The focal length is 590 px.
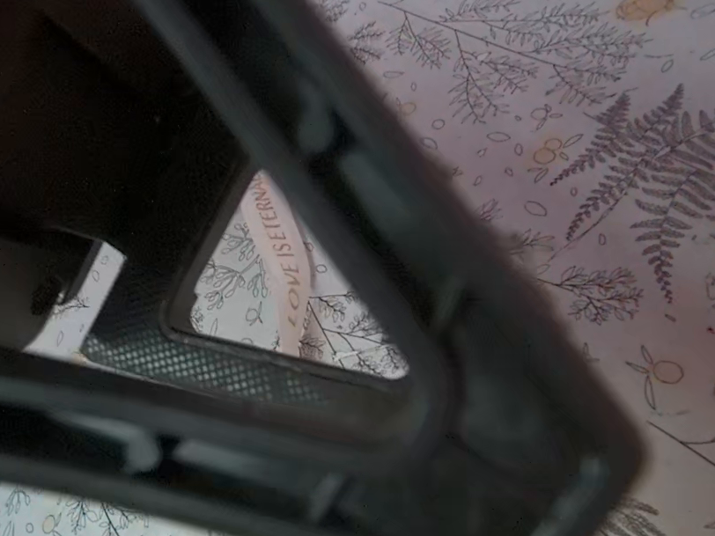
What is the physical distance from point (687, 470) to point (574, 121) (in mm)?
151

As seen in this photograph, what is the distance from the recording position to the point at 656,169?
0.283 metres

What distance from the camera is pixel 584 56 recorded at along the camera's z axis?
0.327 m

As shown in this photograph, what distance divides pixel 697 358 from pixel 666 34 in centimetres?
14.9

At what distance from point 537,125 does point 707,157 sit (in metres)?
0.066

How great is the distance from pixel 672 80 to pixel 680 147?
0.035 meters

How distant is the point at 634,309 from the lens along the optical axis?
25.3cm

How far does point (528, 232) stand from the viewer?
11.18 inches

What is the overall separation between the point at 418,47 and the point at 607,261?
0.166m

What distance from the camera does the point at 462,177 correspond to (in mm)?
311

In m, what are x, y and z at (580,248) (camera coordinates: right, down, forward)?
(0.084, -0.005, 0.273)

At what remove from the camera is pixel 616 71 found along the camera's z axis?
1.039ft

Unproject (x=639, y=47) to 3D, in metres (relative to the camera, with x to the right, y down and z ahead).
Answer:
(0.117, -0.088, 0.320)

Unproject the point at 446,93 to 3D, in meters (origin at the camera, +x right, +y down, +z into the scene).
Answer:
(0.040, -0.082, 0.344)

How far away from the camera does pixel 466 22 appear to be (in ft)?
1.205

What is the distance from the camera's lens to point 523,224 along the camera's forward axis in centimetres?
28.7

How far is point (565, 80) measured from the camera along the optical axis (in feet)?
1.061
